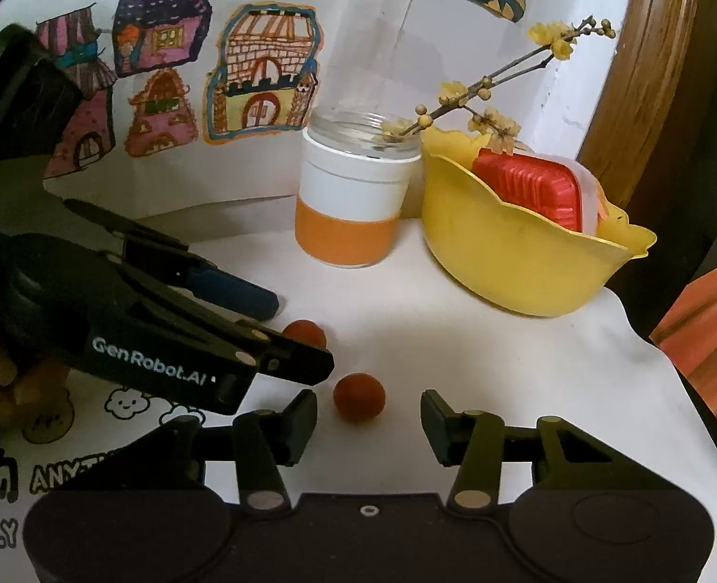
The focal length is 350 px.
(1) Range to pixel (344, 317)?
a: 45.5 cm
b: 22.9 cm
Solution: b: 22.9 cm
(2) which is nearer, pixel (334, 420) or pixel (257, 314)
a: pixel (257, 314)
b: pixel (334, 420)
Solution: b: pixel (334, 420)
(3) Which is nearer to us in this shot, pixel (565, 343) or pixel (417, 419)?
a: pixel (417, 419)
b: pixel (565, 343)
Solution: a: pixel (417, 419)
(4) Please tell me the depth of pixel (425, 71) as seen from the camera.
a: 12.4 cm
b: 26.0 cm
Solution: b: 26.0 cm
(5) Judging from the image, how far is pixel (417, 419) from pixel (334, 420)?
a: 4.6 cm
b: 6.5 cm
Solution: a: 4.6 cm
